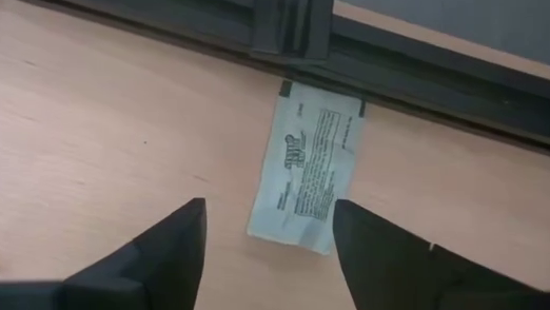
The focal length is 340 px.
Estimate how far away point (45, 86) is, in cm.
12.5
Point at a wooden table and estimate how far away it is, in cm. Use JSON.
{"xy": [60, 132], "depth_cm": 12.4}
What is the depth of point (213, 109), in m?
0.129
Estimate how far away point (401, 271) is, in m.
0.069
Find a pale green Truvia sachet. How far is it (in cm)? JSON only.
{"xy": [307, 171], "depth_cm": 13.0}
